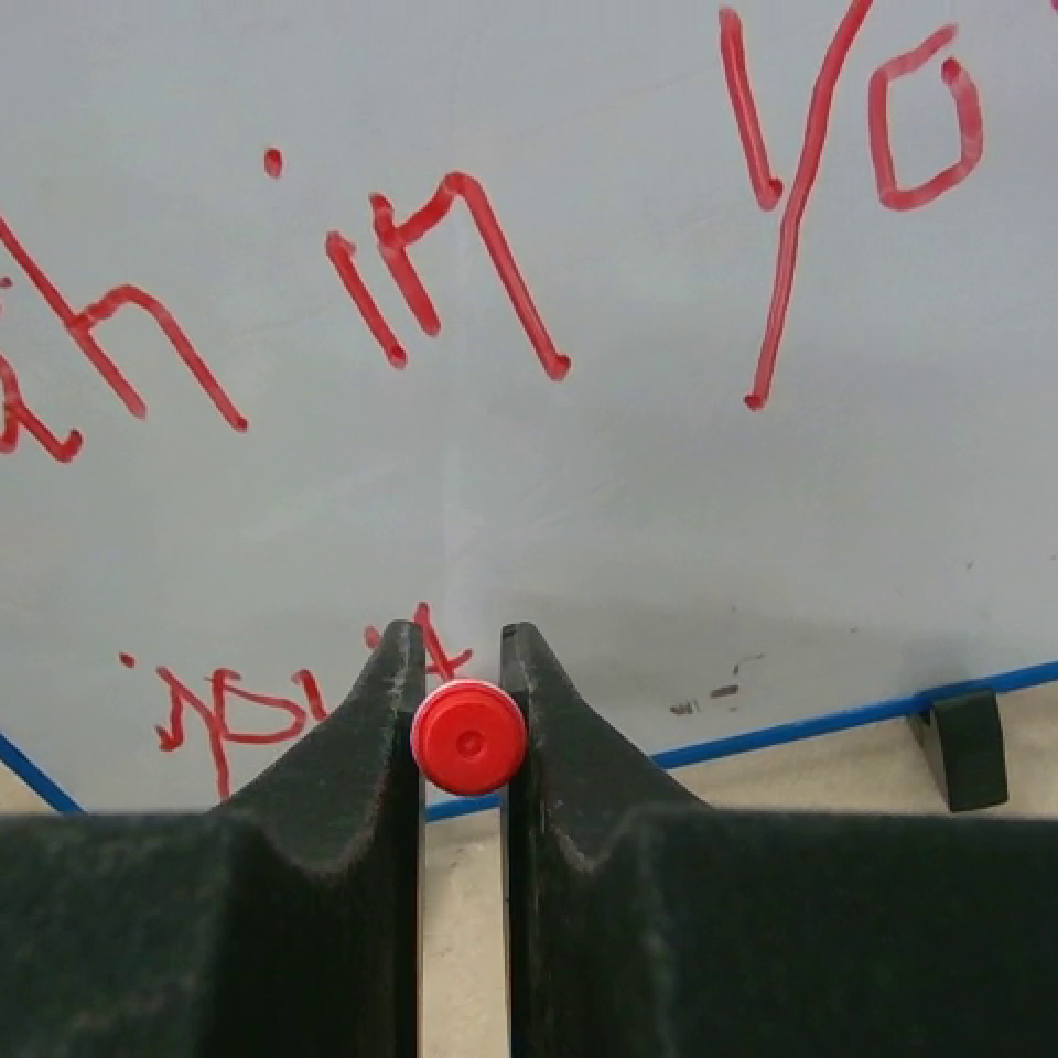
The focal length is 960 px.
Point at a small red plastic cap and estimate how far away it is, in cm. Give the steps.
Position in the image: (468, 721)
Edge pixels: (468, 679), (468, 794)
Size in pixels = 794 - 679 = 115 px
Physical size ~ 1.1 cm
Depth = focal length * physical size / size in pixels = 960 * 1.1 / 115 = 9.2 cm
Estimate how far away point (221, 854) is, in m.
0.04
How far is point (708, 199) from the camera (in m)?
0.14
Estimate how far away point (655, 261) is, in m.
0.15
